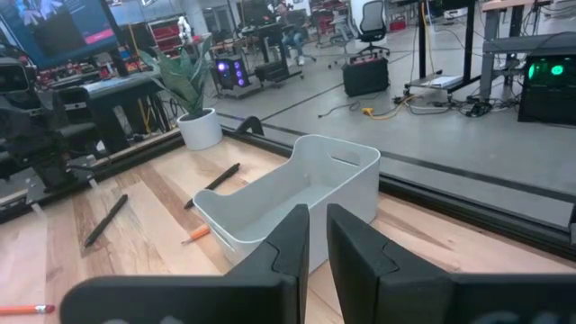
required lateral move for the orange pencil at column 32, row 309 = left
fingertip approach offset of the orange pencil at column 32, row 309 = 16.2 centimeters
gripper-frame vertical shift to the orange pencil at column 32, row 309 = down: 22.2 centimeters
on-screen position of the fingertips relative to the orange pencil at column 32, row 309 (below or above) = above
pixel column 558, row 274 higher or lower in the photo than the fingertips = lower
